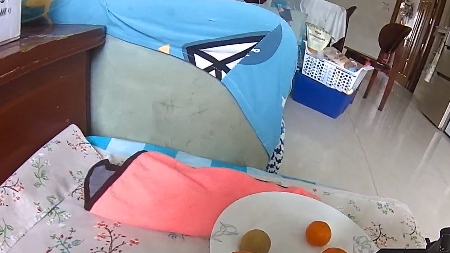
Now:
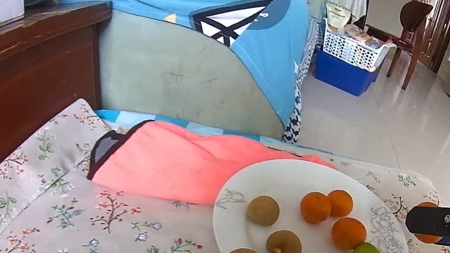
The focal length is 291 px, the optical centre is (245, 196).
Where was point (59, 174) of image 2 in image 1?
[55, 203]
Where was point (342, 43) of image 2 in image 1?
[321, 66]
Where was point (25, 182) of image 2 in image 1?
[22, 210]
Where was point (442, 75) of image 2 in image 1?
[418, 95]
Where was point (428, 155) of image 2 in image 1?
[404, 175]
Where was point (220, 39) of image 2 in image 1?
[212, 72]
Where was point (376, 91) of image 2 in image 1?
[353, 112]
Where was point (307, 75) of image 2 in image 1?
[287, 99]
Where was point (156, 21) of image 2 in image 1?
[150, 50]
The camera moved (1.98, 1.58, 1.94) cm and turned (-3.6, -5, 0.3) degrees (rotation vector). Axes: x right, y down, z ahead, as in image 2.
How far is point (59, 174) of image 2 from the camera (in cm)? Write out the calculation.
Same point in image 1: (55, 203)
Lens distortion: too large to triangulate
Depth by eye ≈ 29.3 cm
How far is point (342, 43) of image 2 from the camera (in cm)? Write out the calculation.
Same point in image 1: (321, 66)
Lens distortion: too large to triangulate
Depth by eye ≈ 148.2 cm
